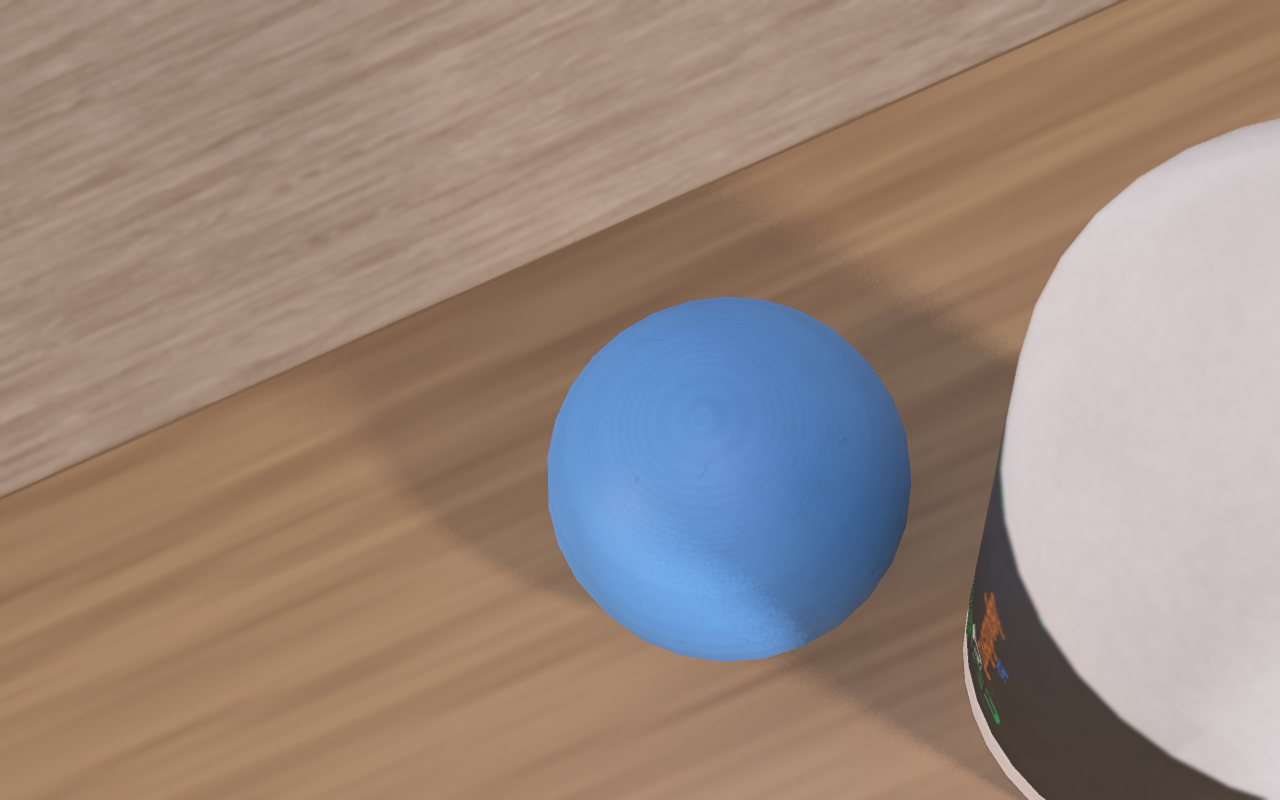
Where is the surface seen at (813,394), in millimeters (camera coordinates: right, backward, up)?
(24, -194, 1)

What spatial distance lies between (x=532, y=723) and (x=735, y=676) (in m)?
0.036

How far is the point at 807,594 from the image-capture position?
19.5 centimetres

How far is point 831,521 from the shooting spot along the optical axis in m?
0.192

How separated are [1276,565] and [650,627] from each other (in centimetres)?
11.5

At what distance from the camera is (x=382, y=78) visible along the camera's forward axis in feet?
4.669

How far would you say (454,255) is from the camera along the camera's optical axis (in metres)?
1.334

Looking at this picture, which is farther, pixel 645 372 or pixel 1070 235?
pixel 1070 235

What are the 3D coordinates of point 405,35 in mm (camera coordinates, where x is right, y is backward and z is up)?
(-245, -1437, 381)

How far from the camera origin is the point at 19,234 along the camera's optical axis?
1.436 metres

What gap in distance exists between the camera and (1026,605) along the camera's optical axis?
0.136 metres

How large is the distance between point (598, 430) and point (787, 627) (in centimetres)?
3.9

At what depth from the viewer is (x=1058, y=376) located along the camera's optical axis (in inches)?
4.59

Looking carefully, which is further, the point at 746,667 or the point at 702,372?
the point at 746,667

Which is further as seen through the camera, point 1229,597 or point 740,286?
point 740,286

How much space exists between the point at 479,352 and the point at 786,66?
1.137 meters

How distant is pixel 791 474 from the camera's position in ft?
0.619
